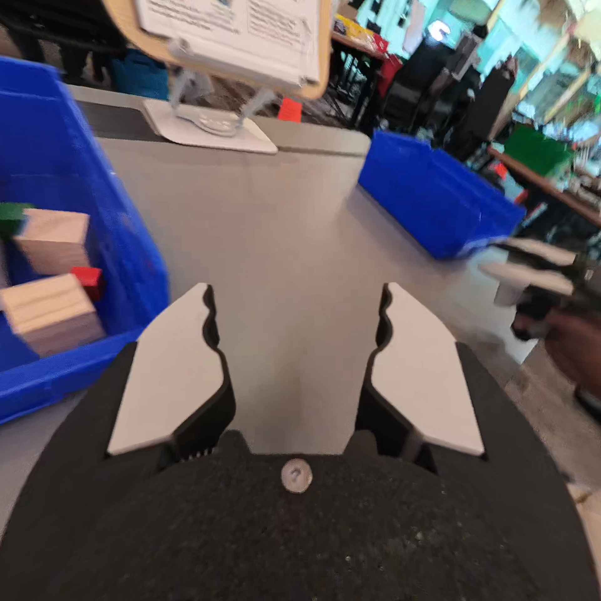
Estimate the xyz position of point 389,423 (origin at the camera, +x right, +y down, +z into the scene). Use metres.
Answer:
(0.023, 0.032, 0.066)

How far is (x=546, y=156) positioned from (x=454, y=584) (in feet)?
6.305

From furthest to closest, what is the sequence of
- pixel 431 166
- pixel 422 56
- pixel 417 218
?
1. pixel 422 56
2. pixel 431 166
3. pixel 417 218

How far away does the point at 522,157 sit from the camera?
1.365m

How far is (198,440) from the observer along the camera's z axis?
6.6cm

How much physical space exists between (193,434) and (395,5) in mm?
7735

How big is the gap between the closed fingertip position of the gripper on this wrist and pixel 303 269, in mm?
197

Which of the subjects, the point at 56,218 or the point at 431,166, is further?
the point at 431,166

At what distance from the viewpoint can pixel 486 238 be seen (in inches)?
18.85

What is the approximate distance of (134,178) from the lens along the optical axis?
339 mm

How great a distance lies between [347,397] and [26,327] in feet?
0.807

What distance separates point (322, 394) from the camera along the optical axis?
23.9cm

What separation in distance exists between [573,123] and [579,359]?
6.448m

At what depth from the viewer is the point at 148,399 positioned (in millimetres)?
67

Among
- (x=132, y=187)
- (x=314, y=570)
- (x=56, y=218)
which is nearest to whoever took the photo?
(x=314, y=570)

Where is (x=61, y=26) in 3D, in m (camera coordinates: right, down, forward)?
(-1.113, -1.273, 1.173)

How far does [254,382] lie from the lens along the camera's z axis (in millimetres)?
225

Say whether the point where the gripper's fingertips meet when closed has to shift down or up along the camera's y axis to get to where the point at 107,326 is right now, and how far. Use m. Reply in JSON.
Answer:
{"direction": "down", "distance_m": 0.032}

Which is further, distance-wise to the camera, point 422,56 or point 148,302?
point 422,56

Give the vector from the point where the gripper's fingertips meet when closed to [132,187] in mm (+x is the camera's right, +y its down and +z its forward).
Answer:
(-217, -137, 185)

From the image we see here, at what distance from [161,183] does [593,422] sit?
7.173 ft

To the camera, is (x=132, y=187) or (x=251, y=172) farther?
(x=251, y=172)

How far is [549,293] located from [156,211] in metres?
0.475

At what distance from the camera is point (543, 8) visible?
4286 mm

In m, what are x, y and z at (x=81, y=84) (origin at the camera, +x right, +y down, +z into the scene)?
(-1.358, -1.340, 1.561)

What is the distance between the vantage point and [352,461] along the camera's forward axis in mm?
51

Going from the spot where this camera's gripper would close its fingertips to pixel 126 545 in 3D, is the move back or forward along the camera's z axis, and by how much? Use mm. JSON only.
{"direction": "back", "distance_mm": 102}
